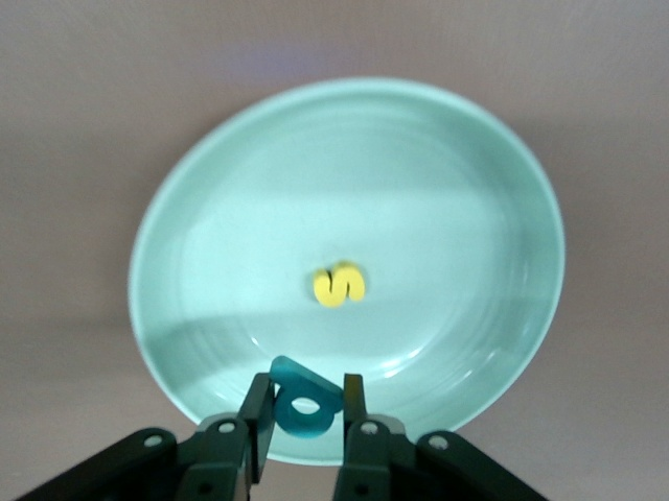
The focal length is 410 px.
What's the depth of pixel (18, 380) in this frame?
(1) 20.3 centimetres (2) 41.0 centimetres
(1) 20.3 centimetres
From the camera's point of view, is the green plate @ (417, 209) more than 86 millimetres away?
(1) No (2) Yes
(2) Yes
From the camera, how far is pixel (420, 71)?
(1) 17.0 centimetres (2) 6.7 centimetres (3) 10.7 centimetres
(1) 17.0 centimetres
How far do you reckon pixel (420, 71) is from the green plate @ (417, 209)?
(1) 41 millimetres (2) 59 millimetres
(2) 59 millimetres
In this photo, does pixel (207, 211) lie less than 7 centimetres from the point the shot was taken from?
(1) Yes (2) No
(2) No
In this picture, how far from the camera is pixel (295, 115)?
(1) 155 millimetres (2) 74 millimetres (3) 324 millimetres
(1) 155 millimetres
